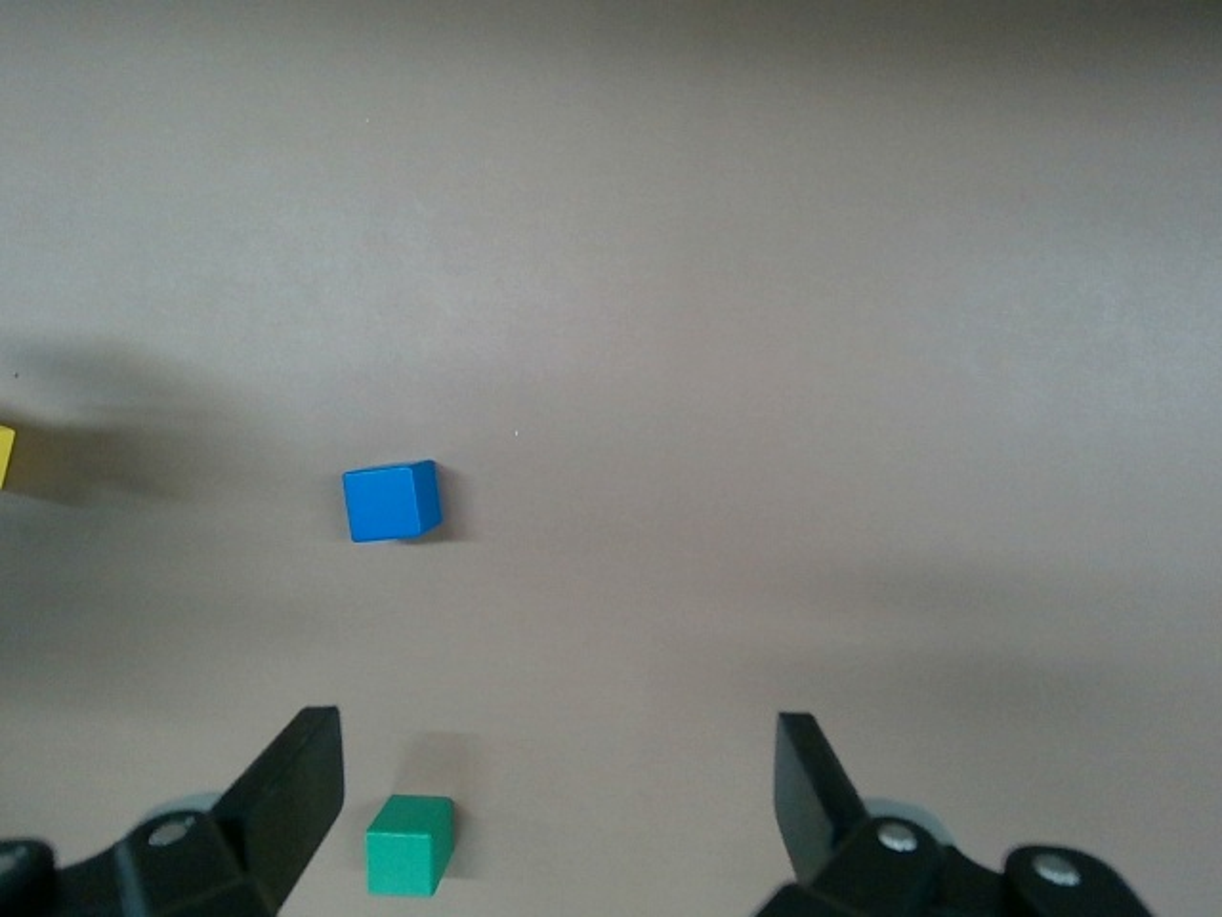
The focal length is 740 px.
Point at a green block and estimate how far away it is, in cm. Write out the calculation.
Position in the image: (409, 839)
Opposite edges: (367, 845), (453, 845)
Apparent span = 453 - 367 = 86 px
Real span: about 6.3 cm
Distance = focal length * real span / apparent span = 740 * 6.3 / 86 = 54.2 cm
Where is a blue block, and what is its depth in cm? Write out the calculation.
Position in the image: (392, 501)
Opposite edges: (348, 508), (439, 496)
Apparent span = sqrt((439 - 348)^2 + (508 - 496)^2) = 92 px
Real span: about 6.2 cm
Distance = focal length * real span / apparent span = 740 * 6.2 / 92 = 49.9 cm
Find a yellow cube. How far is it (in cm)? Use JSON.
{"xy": [6, 434], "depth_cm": 55.8}
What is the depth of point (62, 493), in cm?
56.6
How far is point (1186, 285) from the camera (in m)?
0.505
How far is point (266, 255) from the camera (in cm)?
54.1
